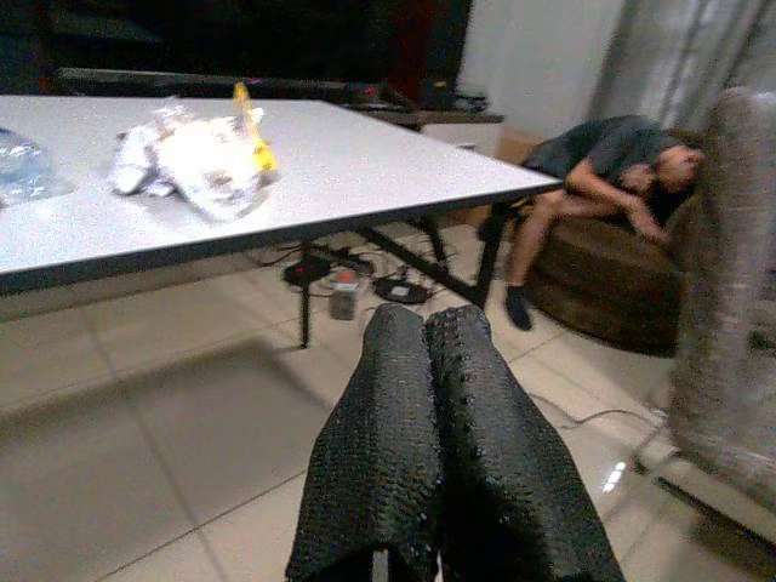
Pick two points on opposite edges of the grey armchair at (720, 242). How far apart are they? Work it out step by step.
Real size ≈ 58.4 cm
Opposite edges: (720, 95), (720, 478)
Size in the image = 478 − 95 = 383 px
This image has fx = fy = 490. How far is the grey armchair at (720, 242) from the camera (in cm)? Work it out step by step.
Depth = focal length × real size ÷ size in the image = 490 × 58.4 ÷ 383 = 74.7 cm
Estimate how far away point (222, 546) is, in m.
0.887
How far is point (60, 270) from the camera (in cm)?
36.6
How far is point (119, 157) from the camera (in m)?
0.523
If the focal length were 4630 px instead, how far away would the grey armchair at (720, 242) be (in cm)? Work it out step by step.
Depth = focal length × real size ÷ size in the image = 4630 × 58.4 ÷ 383 = 706.0 cm
